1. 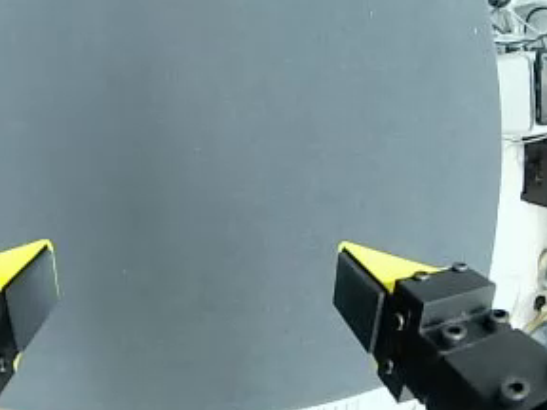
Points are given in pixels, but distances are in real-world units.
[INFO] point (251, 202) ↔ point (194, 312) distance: 11.2 cm.
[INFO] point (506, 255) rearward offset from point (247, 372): 104.9 cm.
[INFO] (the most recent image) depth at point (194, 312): 34.5 cm.
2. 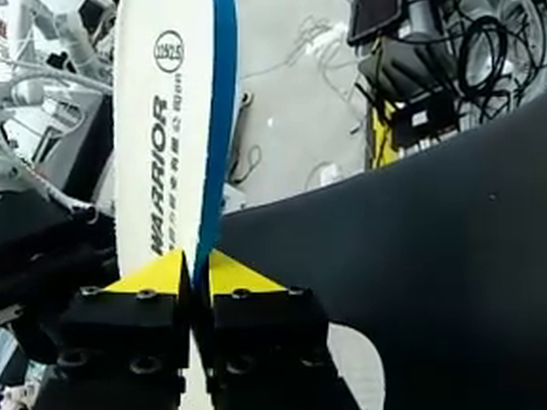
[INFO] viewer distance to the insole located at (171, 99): 10.4 cm.
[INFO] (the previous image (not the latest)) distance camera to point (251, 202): 32.9 cm.
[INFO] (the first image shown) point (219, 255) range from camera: 33.5 cm.
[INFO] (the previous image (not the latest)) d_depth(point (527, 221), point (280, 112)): 109.7 cm.
